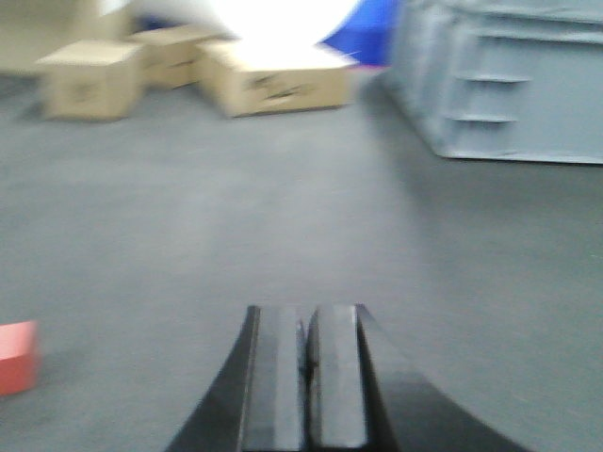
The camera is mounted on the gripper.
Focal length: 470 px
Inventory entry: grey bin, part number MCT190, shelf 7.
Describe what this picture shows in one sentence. A gripper points out over a dark grey surface, with a red object at the left edge and blurry cardboard boxes and a grey plastic bin in the background.
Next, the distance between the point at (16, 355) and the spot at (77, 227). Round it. roughly 22 centimeters
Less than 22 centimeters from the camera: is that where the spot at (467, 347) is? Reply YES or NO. NO
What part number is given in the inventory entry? MCT190
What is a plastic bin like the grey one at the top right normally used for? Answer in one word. Storage
